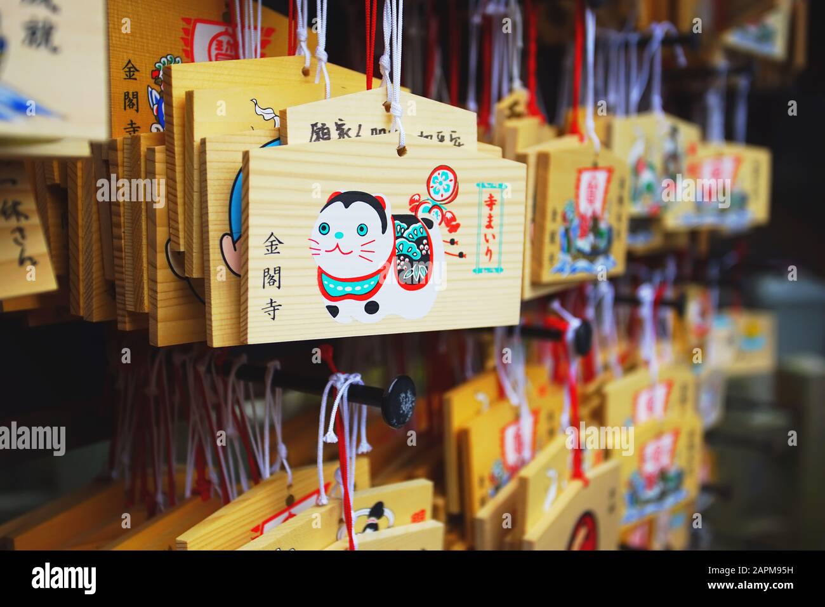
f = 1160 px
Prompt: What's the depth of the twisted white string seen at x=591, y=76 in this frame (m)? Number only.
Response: 0.723

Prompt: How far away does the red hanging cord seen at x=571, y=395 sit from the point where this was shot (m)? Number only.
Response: 0.769

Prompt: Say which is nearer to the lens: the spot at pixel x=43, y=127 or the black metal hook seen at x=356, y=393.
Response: spot at pixel x=43, y=127

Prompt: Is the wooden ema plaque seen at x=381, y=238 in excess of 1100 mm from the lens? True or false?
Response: False

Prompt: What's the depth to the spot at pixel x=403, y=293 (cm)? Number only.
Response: 55.3

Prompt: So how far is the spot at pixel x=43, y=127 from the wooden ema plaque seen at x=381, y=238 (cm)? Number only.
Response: 16.1

